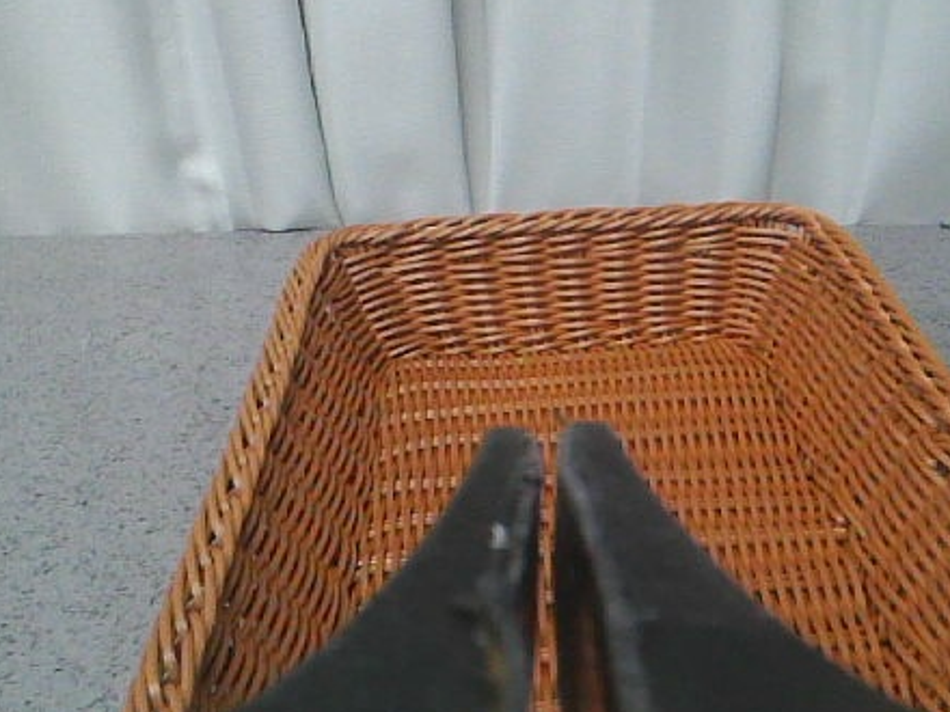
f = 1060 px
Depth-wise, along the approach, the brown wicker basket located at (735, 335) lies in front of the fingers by three hundred fifty-one millimetres.
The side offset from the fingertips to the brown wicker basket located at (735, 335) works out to ninety-six millimetres right.
